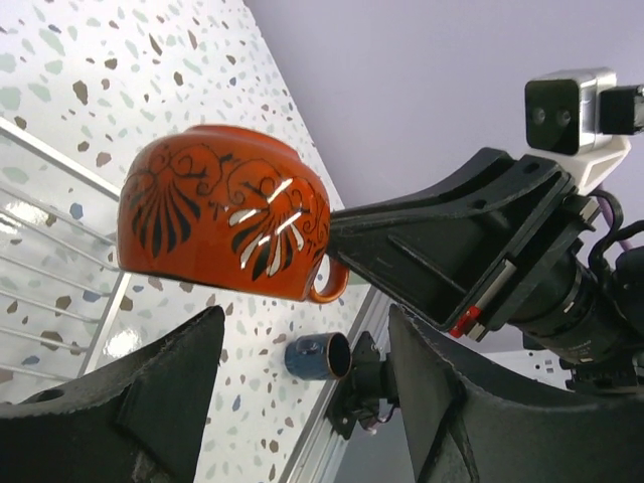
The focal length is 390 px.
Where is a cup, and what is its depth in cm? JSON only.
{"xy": [224, 210], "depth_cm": 12.4}
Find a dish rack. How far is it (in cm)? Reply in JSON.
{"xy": [52, 254], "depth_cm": 34.5}
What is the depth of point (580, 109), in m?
0.200
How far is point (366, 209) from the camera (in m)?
0.203
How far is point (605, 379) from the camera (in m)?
0.269
